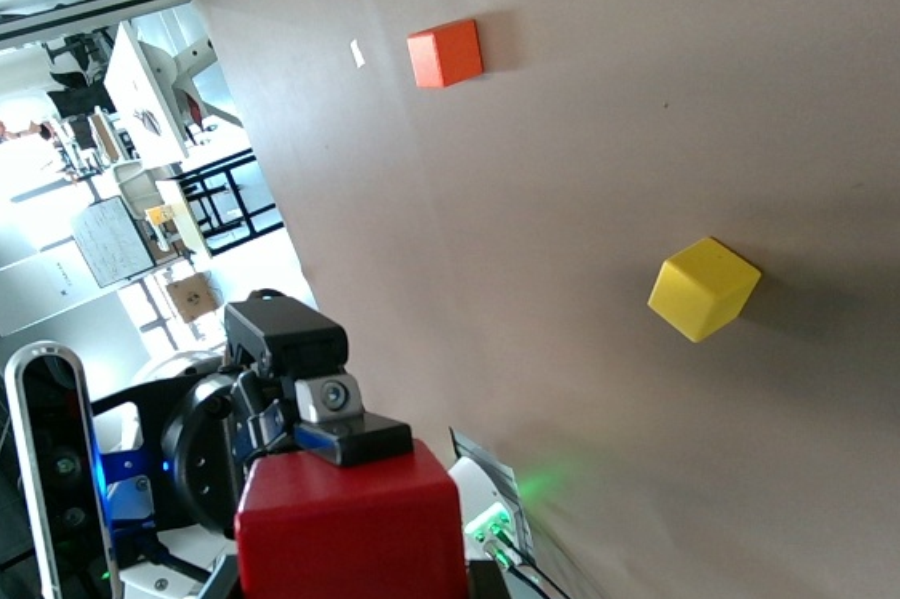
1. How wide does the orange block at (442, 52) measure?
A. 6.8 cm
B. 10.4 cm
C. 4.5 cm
A
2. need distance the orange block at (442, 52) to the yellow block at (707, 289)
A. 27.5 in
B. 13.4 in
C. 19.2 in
B
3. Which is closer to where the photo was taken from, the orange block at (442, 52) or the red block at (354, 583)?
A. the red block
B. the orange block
A
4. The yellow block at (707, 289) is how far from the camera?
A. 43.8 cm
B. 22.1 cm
A
